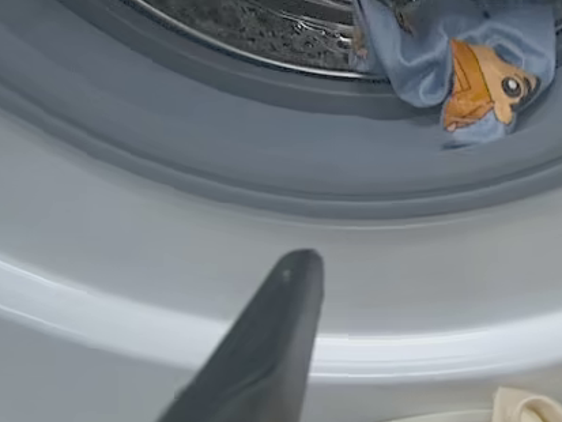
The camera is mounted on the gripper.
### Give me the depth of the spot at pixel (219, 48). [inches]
Somewhere near 10.9 in.

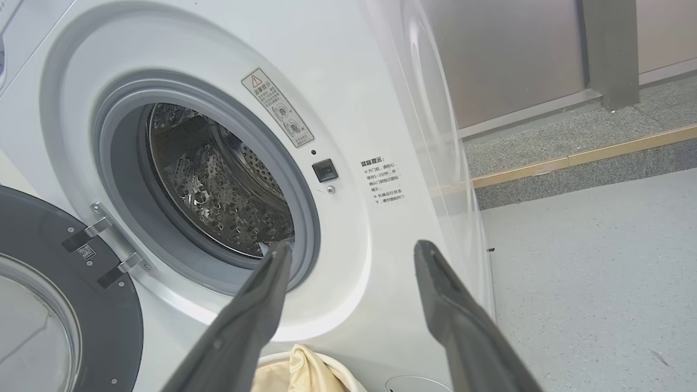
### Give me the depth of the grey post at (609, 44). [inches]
Somewhere near 34.3 in.

